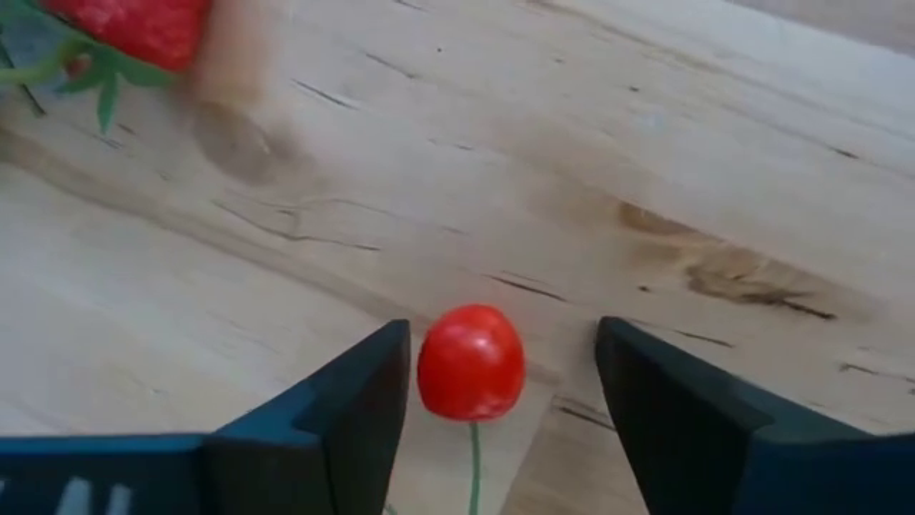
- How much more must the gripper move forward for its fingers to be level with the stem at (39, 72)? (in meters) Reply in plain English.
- The forward offset of the stem at (39, 72) from the gripper's fingertips along the gripper's pointing direction is 0.025 meters.
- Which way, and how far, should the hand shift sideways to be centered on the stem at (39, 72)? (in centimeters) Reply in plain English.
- Seen from the wrist camera, the stem at (39, 72) is offset from the fingertips by 11.5 centimeters to the left.
